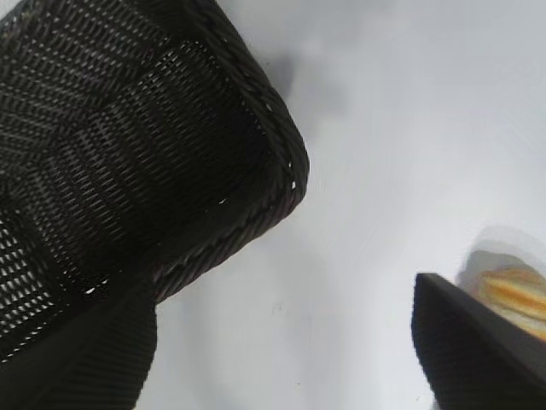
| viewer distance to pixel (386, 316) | 31.7 cm. |
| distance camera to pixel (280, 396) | 33.2 cm. |
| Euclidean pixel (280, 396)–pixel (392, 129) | 21.5 cm. |
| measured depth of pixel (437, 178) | 30.7 cm. |
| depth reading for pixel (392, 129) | 31.3 cm. |
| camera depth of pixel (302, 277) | 32.8 cm. |
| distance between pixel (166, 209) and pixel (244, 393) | 15.3 cm. |
